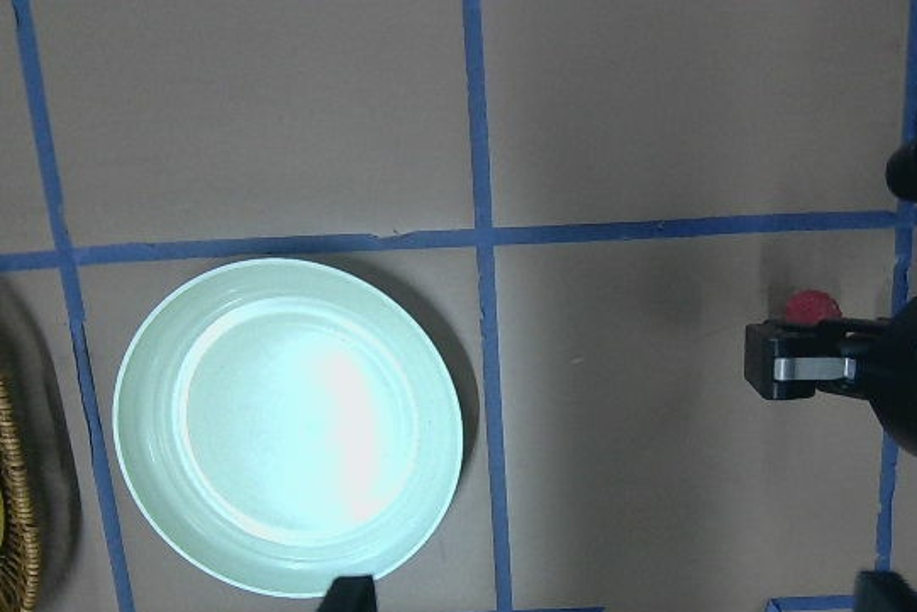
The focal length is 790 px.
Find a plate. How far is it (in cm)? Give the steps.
Pixel: (288, 424)
Edges: (114, 427), (461, 427)
Span in pixels = 461 - 114 = 347 px
True span ≈ 19.8 cm
Depth = focal length * true span / span in pixels = 790 * 19.8 / 347 = 45.1 cm
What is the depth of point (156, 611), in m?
0.503
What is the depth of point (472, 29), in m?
0.425
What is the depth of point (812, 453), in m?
0.484
